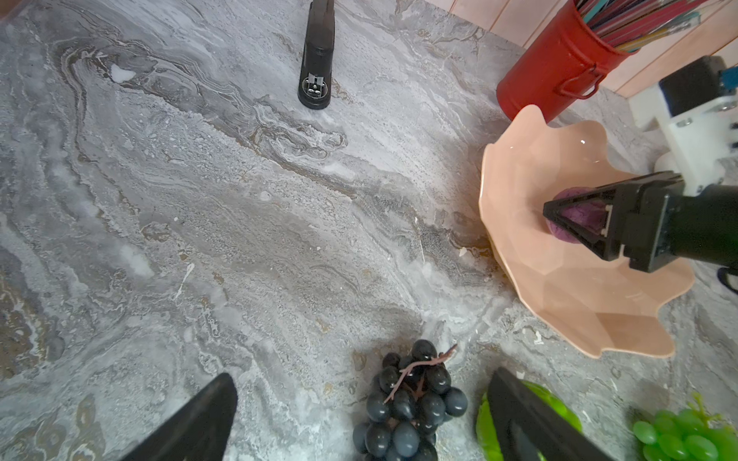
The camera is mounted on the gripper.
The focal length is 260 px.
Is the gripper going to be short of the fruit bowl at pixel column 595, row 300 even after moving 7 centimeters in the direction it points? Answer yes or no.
Yes.
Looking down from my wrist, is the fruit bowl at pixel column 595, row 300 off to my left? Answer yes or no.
No.
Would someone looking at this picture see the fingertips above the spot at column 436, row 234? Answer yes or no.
No.
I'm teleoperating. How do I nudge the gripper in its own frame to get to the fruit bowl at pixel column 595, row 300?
25.0 centimeters to the right, 8.9 centimeters down, 15.1 centimeters forward.
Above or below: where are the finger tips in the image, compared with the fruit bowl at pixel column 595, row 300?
Below.
